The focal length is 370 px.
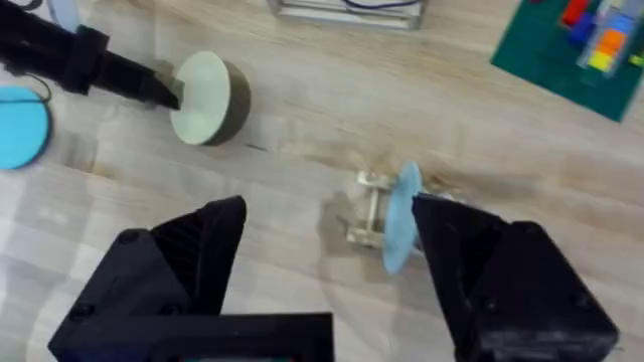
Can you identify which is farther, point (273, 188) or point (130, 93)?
point (273, 188)

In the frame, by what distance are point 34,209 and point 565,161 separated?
67.9cm

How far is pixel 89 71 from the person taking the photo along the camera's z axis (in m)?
0.371

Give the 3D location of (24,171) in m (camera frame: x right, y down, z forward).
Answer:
(-0.413, -0.006, 0.502)

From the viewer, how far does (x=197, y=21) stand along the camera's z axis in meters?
0.493

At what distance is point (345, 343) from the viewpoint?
0.439m

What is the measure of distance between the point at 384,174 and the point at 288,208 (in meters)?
0.127

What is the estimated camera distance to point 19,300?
1.602 feet

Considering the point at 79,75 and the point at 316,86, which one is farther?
the point at 316,86

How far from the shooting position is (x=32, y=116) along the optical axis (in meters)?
0.501

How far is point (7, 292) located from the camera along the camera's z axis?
1.611 ft

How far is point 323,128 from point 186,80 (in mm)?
184

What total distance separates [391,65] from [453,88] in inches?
3.16

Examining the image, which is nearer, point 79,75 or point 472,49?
point 79,75

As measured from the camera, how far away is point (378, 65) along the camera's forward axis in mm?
462

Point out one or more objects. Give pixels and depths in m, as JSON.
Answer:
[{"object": "cream plate", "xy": [201, 98], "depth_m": 0.453}, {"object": "turquoise plate", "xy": [22, 126], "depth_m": 0.502}, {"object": "rack", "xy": [374, 216], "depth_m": 0.439}, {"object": "blue plate", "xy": [403, 216], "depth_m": 0.372}]

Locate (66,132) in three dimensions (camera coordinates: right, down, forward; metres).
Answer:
(-0.353, -0.059, 0.500)

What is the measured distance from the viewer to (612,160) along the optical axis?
424mm
